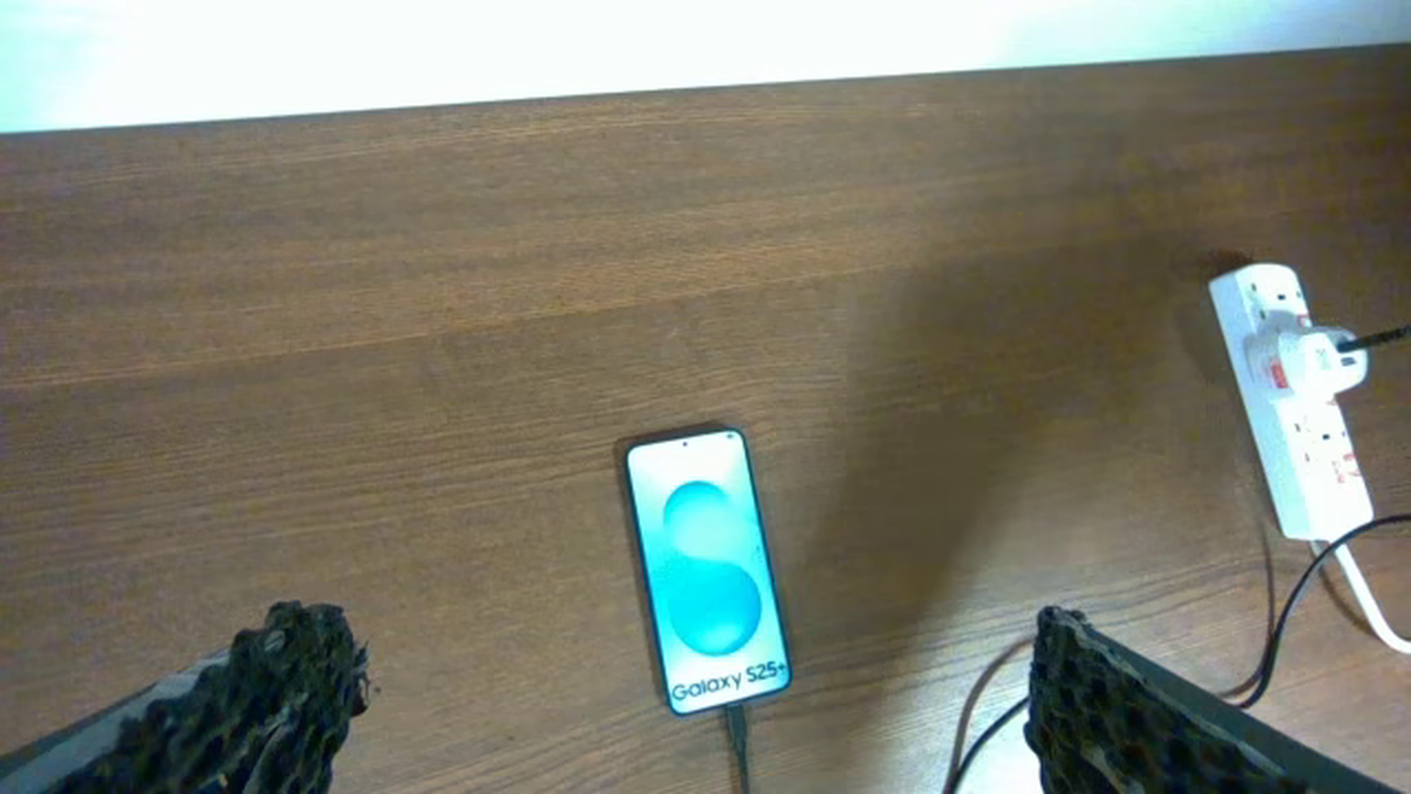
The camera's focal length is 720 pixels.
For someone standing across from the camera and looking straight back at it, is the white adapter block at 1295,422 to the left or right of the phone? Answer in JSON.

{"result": "left"}

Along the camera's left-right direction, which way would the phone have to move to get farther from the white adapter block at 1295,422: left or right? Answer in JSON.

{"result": "left"}

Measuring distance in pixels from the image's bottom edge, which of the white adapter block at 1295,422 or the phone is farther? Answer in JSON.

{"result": "the white adapter block"}

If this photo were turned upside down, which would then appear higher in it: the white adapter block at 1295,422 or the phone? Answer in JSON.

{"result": "the phone"}

